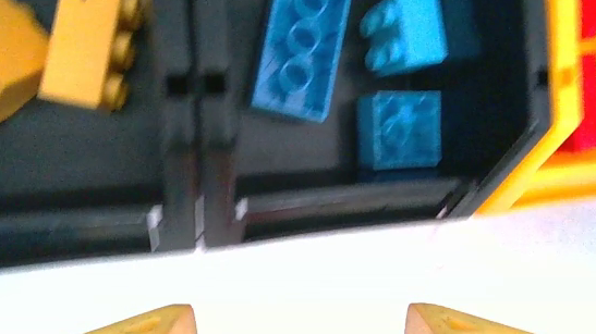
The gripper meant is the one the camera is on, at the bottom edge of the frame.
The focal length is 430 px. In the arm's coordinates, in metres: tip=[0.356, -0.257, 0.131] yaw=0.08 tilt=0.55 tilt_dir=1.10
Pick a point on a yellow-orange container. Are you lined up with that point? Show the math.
Yellow-orange container: pixel (560, 66)
Where the gripper would land: (226, 245)
Offset right in the picture ~ 0.103 m
Offset up in the picture ~ 0.069 m
Picture right, in the arm's axes = (cos(yaw), sin(yaw)) = (cos(0.08), sin(0.08)) = (0.997, 0.080)
Picture up, in the arm's axes = (-sin(yaw), cos(yaw)) = (-0.080, 0.997)
Move = offset right * picture right + offset up * picture up = 0.103 * (0.997, 0.080) + 0.069 * (-0.080, 0.997) = (0.097, 0.077) m
New position = tip + move = (0.356, -0.257) + (0.097, 0.077) = (0.453, -0.180) m
Length of the move = sqrt(0.097**2 + 0.077**2) = 0.124 m
Lined up (within 0.02 m)? 0.124 >= 0.02, so no
